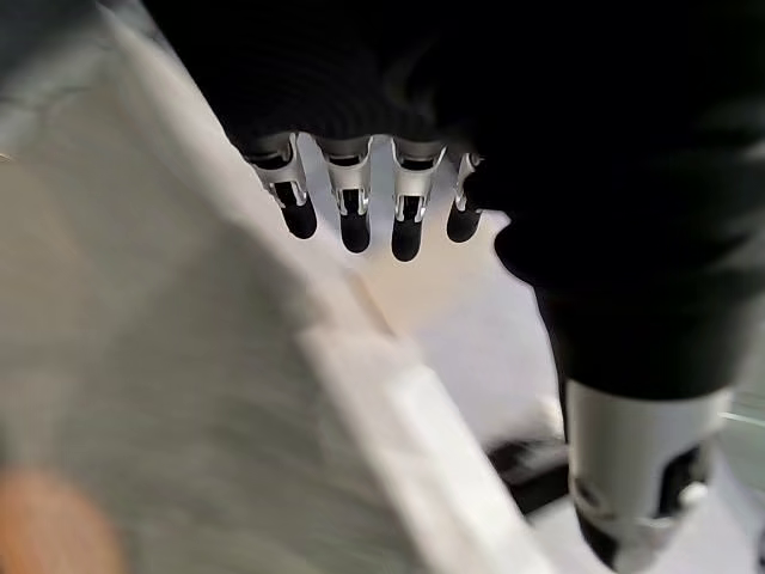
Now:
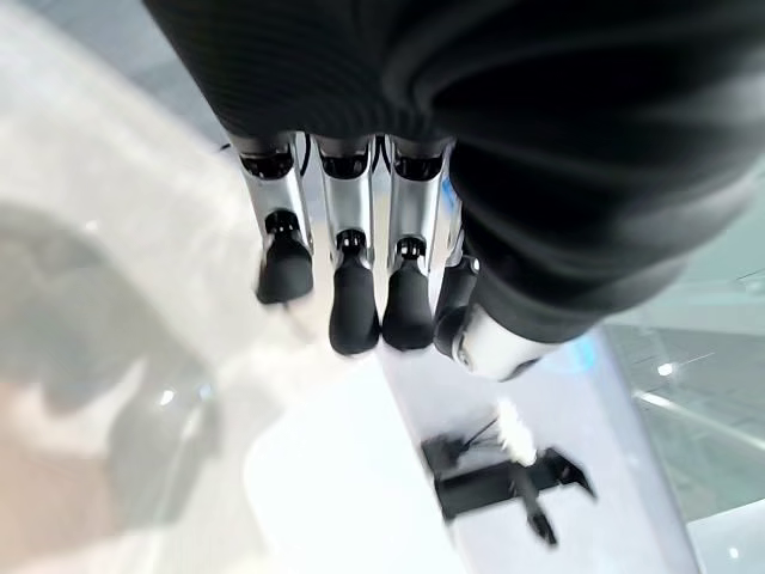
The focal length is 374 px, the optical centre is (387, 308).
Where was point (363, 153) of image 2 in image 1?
on the gripper
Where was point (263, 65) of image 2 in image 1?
on the gripper
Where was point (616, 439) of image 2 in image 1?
hidden
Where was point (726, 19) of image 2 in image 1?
on the gripper
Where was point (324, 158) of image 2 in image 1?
on the gripper
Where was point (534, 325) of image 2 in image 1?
on the gripper
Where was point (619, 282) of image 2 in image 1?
on the gripper
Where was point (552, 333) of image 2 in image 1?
on the gripper
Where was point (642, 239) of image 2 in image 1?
on the gripper
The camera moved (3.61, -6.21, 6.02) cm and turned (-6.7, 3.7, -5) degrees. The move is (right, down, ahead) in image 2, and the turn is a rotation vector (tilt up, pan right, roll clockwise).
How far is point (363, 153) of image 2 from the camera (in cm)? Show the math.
In image 1: it moves with the camera, so can't triangulate
Estimated depth ≈ 12.6 cm
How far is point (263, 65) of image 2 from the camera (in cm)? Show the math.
In image 1: it moves with the camera, so can't triangulate
Estimated depth ≈ 6.2 cm
